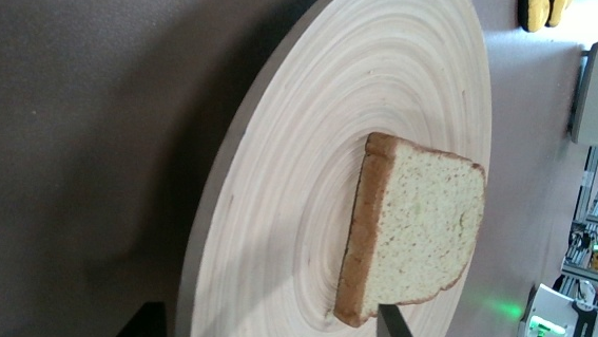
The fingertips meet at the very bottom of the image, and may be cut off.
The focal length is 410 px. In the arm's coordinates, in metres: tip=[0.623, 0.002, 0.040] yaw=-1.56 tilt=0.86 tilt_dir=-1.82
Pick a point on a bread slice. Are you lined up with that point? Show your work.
Bread slice: at (421, 194)
Going straight down, the gripper lands at: (248, 319)
Gap right in the picture: about 0.143 m
Gap up in the picture: about 0.019 m
Picture right, in the arm's axes = (cos(yaw), sin(yaw)) = (cos(-1.56), sin(-1.56)) = (0.011, -1.000)
Picture up, in the arm's axes = (-sin(yaw), cos(yaw)) = (1.000, 0.011)
Move = gap right * picture right + gap up * picture up = 0.143 * (0.011, -1.000) + 0.019 * (1.000, 0.011) = (0.021, -0.143) m
New position = tip + move = (0.623, 0.002) + (0.021, -0.143) = (0.644, -0.141) m
Distance to move = sqrt(0.021^2 + (-0.143)^2) = 0.145 m
Lined up (within 0.02 m)? 0.145 >= 0.02, so no
